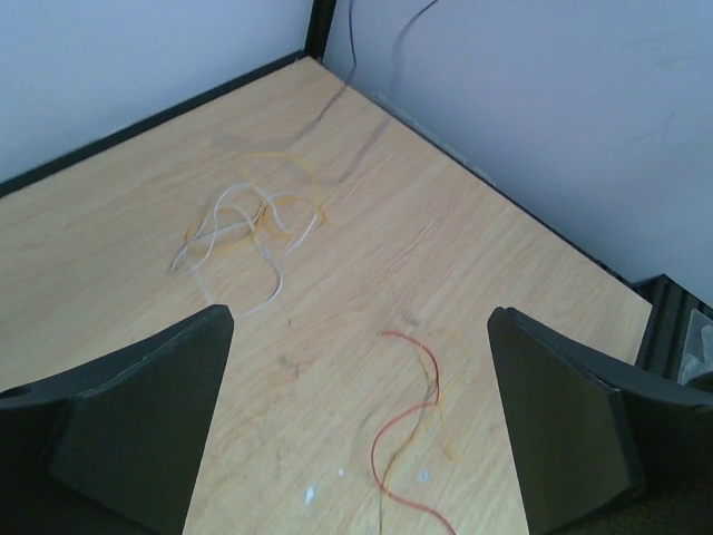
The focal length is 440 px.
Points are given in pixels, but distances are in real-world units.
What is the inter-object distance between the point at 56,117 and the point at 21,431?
582 mm

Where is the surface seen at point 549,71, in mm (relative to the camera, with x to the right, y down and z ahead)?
(277, -282, 620)

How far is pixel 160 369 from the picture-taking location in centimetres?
9.8

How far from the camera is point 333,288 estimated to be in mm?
526

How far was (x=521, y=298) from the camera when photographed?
59.7 centimetres

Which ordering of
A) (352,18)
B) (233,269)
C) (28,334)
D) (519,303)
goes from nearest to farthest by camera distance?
1. (28,334)
2. (233,269)
3. (519,303)
4. (352,18)

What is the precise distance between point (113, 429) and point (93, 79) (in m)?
0.570

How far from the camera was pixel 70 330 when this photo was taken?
420 millimetres

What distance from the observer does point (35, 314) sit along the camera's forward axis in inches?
16.49

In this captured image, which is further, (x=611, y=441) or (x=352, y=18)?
(x=352, y=18)

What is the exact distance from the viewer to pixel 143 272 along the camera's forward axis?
0.472 meters

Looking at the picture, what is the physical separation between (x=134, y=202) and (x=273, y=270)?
0.607ft

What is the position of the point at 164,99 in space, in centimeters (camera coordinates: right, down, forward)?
(-27.6, -24.2, 62.0)

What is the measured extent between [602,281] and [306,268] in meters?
0.451

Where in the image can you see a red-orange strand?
(390, 424)

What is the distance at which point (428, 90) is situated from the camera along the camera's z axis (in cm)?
75.0

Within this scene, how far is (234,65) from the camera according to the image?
69.0cm

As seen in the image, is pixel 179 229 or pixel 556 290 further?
pixel 556 290
